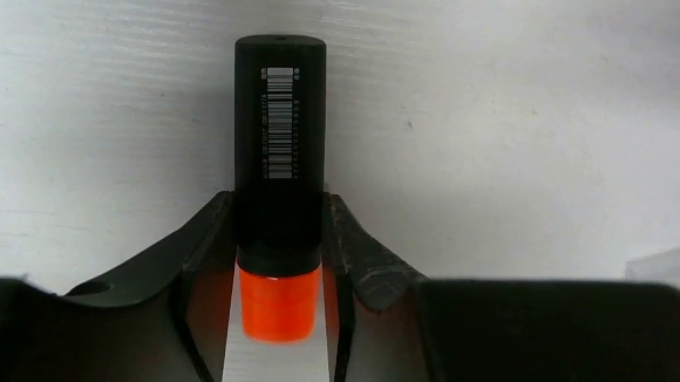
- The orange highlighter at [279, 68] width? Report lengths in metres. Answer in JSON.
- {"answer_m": 0.026}
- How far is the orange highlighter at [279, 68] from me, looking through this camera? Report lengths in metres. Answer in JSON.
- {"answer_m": 0.123}
